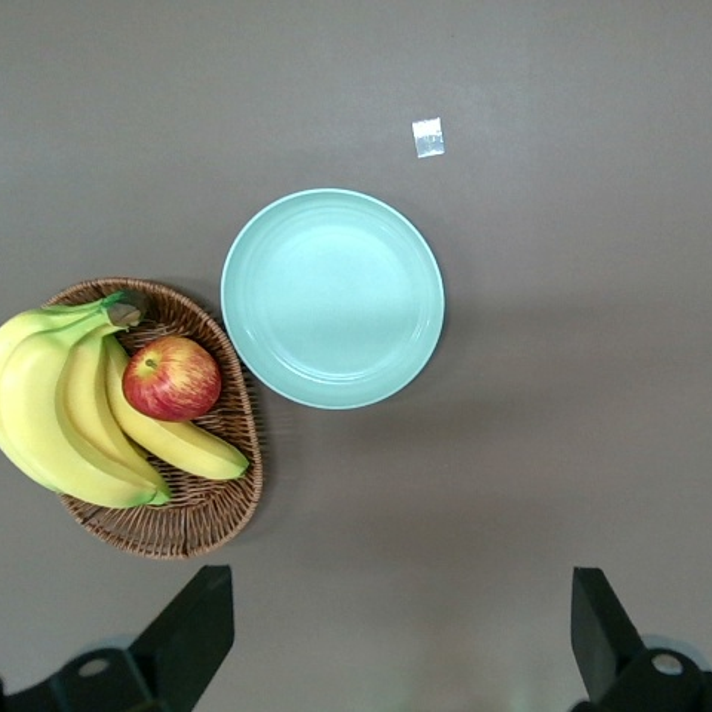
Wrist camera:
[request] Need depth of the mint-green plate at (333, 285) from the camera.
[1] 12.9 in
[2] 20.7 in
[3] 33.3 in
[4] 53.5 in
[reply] 2
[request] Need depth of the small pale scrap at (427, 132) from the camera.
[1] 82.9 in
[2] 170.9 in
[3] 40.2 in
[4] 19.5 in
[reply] 4
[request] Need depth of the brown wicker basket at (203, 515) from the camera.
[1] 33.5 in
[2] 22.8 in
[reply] 2
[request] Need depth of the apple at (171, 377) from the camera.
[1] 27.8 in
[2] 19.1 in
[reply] 2
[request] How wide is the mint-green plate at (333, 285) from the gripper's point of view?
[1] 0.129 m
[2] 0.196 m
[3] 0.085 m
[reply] 2
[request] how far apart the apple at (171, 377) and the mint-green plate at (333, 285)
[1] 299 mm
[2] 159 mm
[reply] 2
